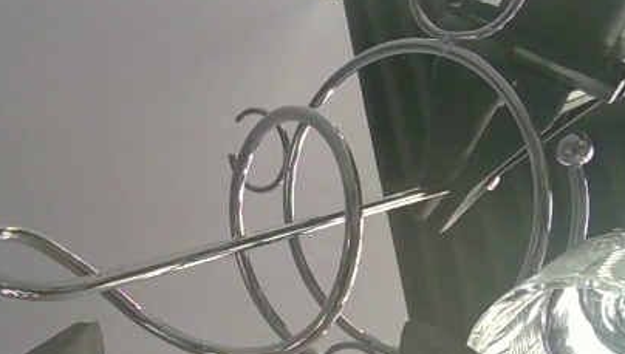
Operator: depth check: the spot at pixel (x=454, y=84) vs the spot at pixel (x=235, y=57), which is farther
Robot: spot at pixel (x=235, y=57)
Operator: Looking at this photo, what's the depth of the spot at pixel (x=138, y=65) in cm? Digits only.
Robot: 80.5
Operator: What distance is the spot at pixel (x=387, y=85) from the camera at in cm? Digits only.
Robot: 268.4
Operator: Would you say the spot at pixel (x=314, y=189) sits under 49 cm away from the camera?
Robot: no
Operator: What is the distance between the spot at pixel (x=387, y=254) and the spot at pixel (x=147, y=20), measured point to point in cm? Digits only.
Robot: 44.7
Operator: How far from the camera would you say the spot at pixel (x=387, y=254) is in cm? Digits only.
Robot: 95.4
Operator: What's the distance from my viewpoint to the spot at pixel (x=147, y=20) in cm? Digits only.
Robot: 83.0
